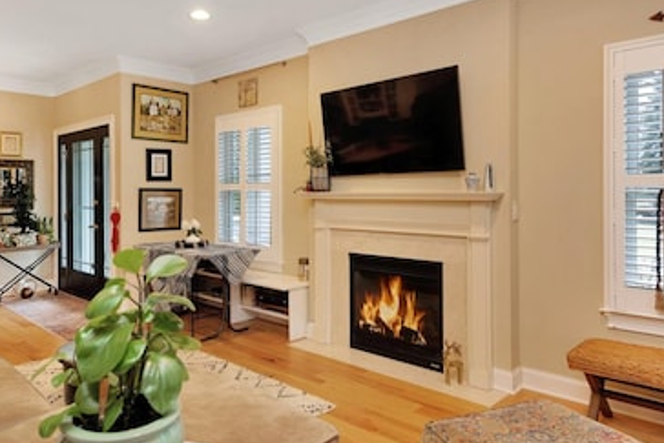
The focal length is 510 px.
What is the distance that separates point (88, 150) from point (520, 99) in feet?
14.9

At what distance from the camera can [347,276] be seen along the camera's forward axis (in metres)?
4.10

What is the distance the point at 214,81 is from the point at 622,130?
12.5 feet

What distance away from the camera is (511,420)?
209 centimetres

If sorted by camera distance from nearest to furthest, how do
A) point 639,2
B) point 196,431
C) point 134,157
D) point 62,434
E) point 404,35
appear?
point 62,434
point 196,431
point 639,2
point 404,35
point 134,157

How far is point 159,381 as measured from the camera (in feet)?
3.01

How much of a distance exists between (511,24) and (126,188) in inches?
149

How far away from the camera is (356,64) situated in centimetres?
392

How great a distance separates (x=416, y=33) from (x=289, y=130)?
1543mm

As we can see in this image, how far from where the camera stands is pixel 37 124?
5.88m

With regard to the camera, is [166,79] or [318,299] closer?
[318,299]

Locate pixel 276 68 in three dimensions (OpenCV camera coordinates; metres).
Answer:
(-0.55, -1.49, 4.74)

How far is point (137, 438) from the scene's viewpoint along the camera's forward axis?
0.88m

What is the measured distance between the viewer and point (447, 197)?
344 centimetres

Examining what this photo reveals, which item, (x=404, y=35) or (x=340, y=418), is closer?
(x=340, y=418)

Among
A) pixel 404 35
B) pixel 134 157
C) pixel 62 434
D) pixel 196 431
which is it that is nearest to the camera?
pixel 62 434

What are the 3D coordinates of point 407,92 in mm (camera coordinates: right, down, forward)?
(521, -937, 3620)

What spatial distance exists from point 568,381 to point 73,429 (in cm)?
311

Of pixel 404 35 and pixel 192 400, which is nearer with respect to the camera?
pixel 192 400

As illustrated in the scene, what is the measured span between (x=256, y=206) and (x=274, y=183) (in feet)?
1.20

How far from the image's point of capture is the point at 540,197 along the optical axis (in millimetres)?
3334

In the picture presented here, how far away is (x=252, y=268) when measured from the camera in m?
4.94

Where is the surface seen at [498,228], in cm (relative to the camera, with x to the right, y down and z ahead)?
(103, 3, 335)
